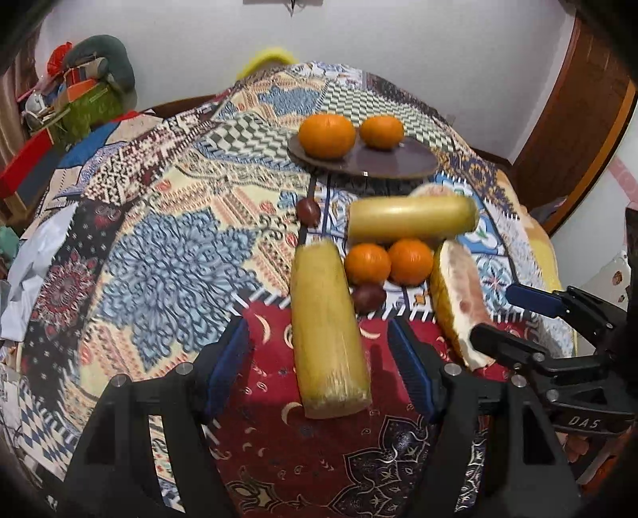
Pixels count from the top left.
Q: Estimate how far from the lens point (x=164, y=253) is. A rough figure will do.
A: Approximately 6 inches
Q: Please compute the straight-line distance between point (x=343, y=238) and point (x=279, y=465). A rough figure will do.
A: Approximately 7 inches
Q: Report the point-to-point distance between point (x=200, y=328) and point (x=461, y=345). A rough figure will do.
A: Approximately 7 inches
